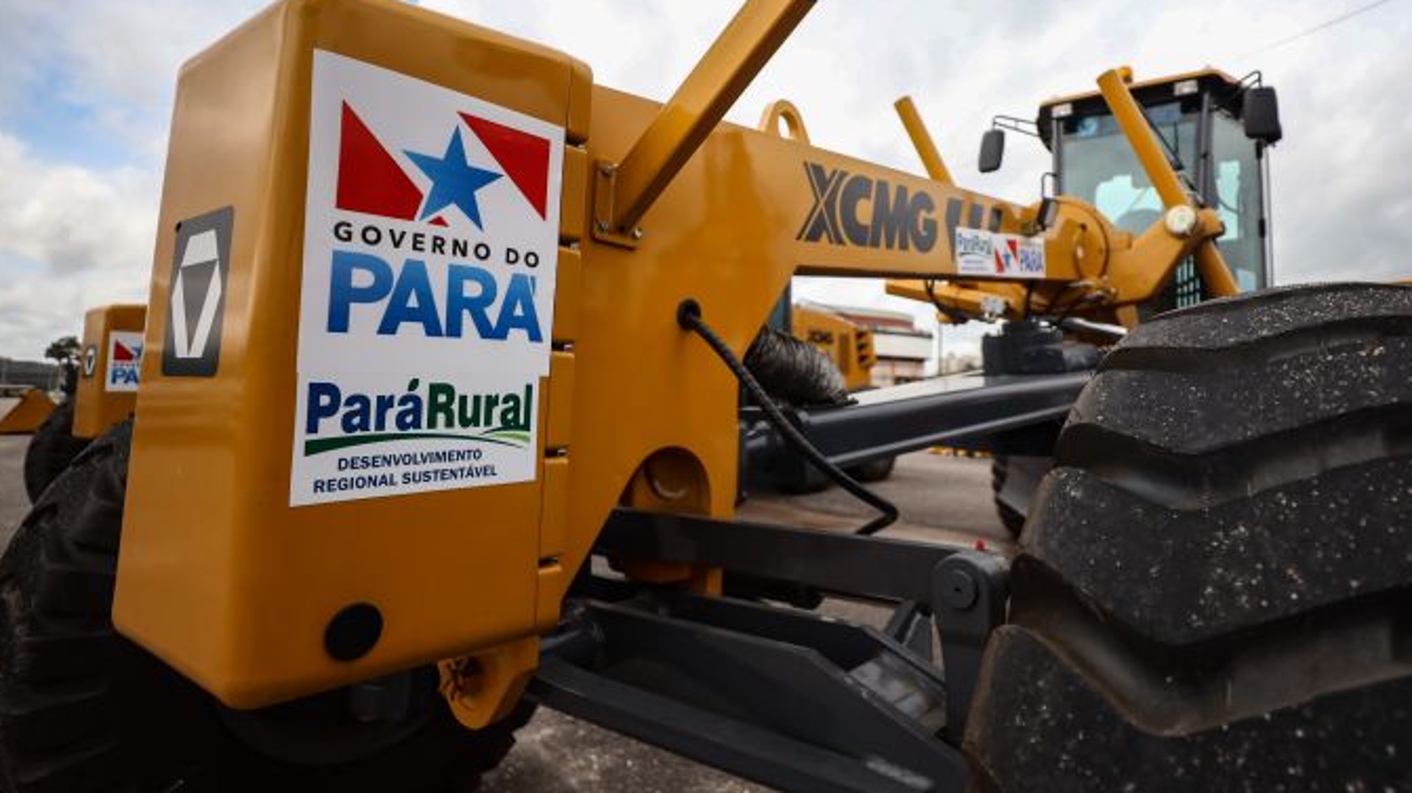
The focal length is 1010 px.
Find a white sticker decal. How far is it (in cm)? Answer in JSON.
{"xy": [421, 287], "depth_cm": 121.5}
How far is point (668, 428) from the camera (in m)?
1.67
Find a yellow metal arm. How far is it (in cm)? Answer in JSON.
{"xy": [727, 72], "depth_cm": 143.7}
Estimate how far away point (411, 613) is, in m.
1.22
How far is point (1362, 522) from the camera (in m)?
0.84
